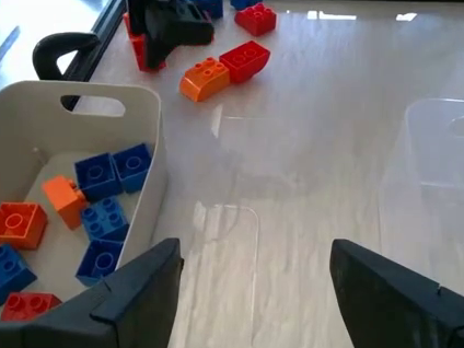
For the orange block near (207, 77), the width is 0.038 m.
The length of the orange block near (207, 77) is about 0.055 m.
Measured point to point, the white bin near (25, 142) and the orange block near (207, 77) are 0.187 m apart.
